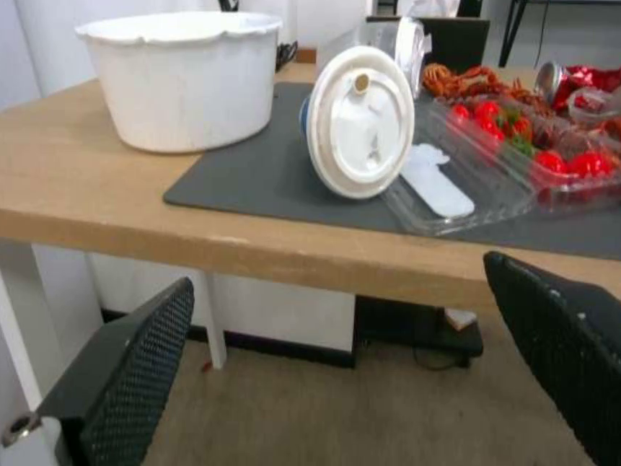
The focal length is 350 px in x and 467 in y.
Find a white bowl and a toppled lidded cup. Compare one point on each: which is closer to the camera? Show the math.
White bowl: pixel (181, 76), depth ~ 33.6 cm
Toppled lidded cup: pixel (358, 123), depth ~ 26.8 cm
Depths: 26.8 < 33.6
Closer to the camera: toppled lidded cup
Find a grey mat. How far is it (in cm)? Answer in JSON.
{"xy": [249, 177], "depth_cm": 33.5}
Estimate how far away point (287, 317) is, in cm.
111.7
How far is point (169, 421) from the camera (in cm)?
101.2
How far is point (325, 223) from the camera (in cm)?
27.4
